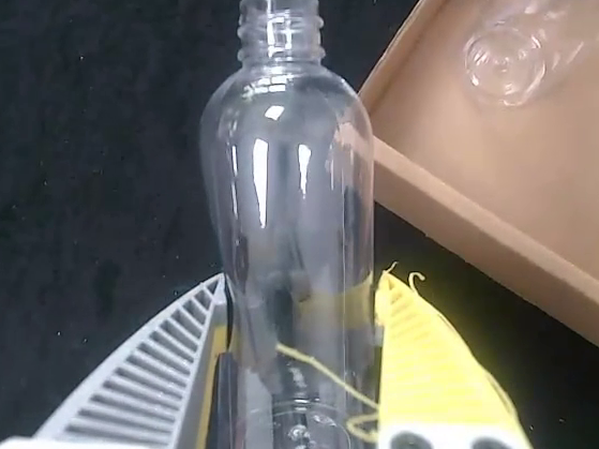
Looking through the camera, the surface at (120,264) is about 20.9cm away.
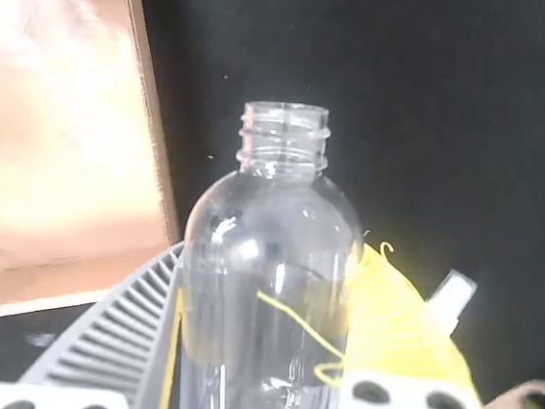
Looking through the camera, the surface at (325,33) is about 24.5cm away.
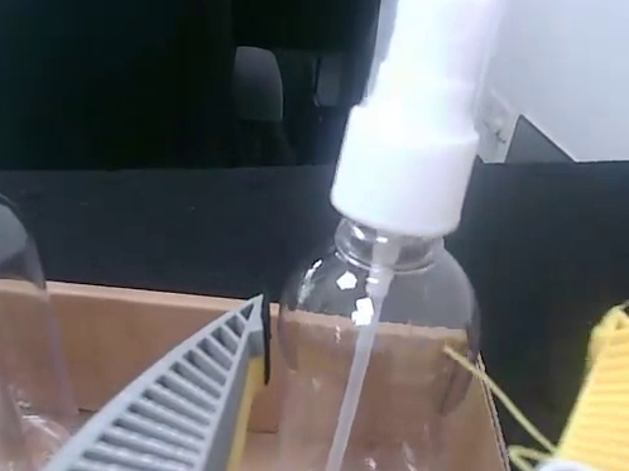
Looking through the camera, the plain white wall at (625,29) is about 98.2cm away.
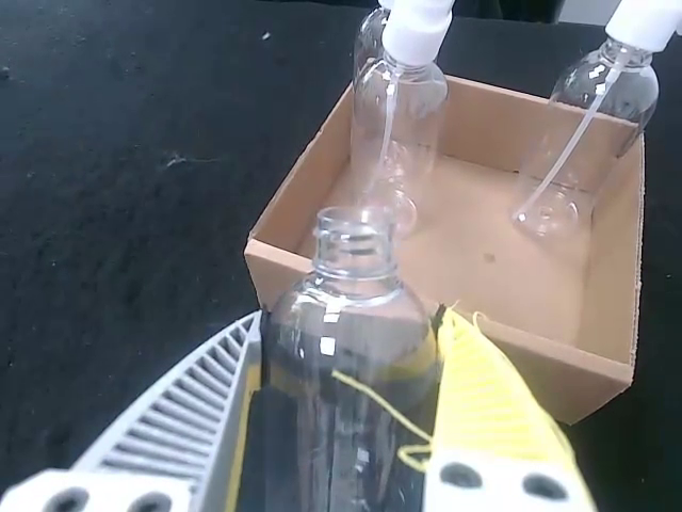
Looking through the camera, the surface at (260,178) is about 32.0cm away.
